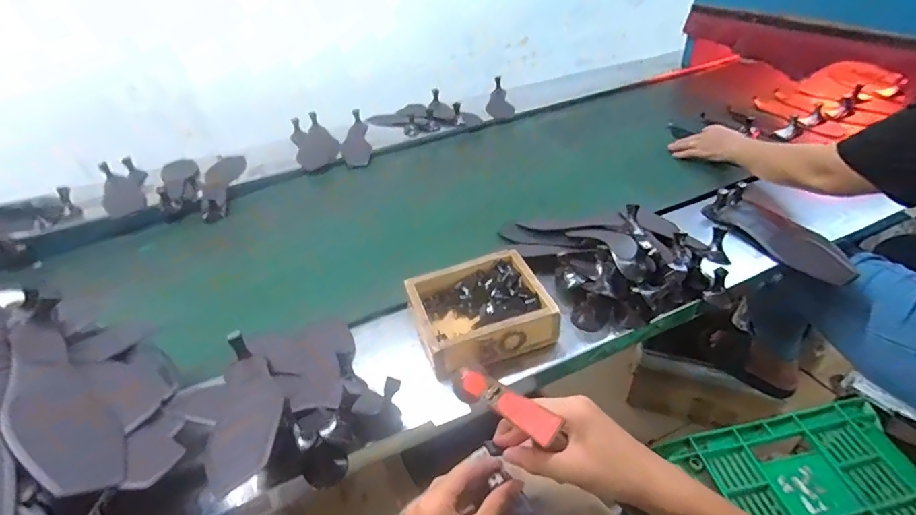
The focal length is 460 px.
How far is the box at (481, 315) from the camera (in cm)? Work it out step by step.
Edge pixels: (418, 334), (547, 290)
Physical span ≈ 19.4 cm
Apparent span = √((547 - 418)² + (334 - 290)²) = 136 px
Depth = focal length · physical span / apparent span = 460 · 19.4 / 136 = 65.6 cm
